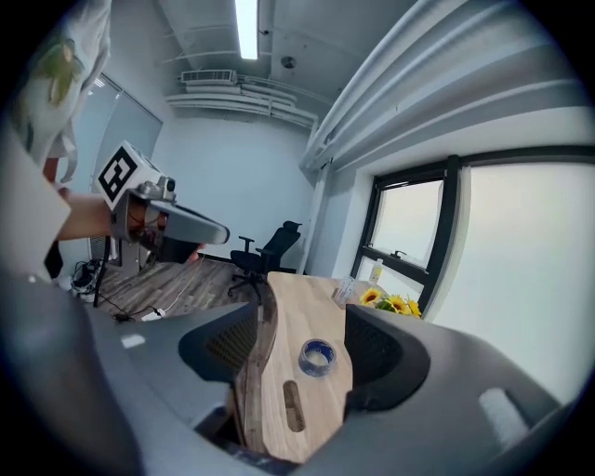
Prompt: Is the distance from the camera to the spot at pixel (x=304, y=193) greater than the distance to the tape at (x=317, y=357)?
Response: Yes

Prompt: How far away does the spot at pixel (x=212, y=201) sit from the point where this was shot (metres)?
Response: Approx. 2.223 metres

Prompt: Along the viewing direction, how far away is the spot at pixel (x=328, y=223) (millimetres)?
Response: Approx. 1994 millimetres

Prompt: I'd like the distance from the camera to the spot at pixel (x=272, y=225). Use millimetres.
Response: Approx. 2500 millimetres

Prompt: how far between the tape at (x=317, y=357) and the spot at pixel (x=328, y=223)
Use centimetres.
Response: Approx. 179.5 centimetres

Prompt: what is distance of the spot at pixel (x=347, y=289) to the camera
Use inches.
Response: Approx. 24.0 inches

